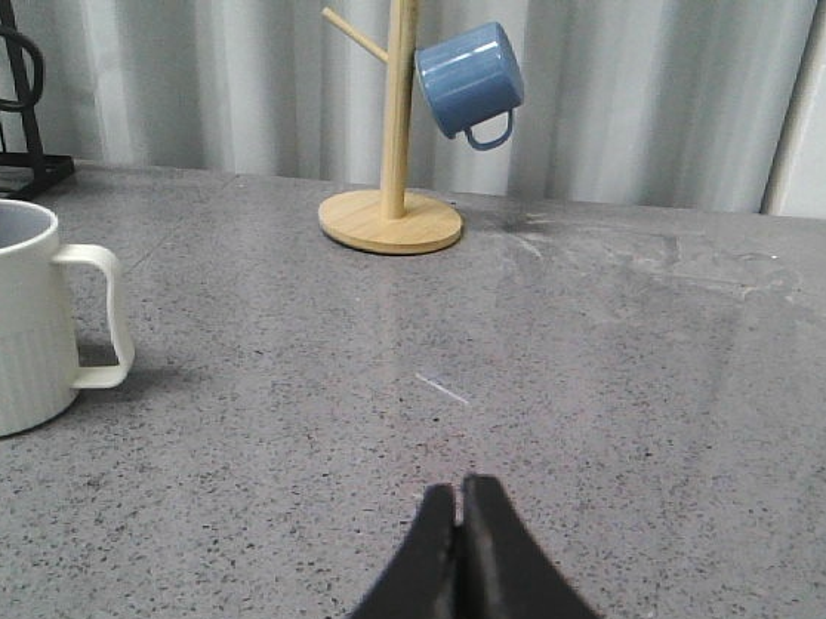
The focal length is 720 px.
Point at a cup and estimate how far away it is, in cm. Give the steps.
Pixel: (468, 74)
Edge pixels: (430, 109), (520, 73)
Size in the image = √((520 - 430)² + (109 - 73)²) = 97 px
True size ≈ 7.6 cm
Distance from the camera = focal length · true size / size in the image = 720 · 7.6 / 97 = 56.4 cm
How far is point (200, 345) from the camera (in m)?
0.436
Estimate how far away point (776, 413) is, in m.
0.416
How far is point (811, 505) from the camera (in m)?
0.347
